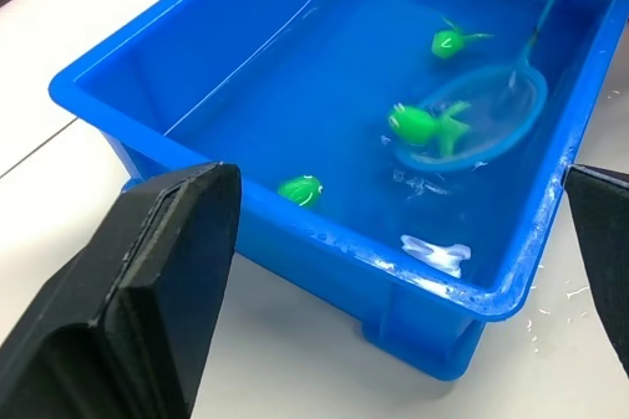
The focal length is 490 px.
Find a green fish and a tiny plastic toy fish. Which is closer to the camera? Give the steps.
Green fish: at (412, 123), depth ~ 24.3 cm
Tiny plastic toy fish: at (449, 41), depth ~ 29.7 cm
Compare the depths: 24.3 < 29.7
Closer: green fish
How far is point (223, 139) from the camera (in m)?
0.259
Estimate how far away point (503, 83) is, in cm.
26.1
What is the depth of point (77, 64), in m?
0.196
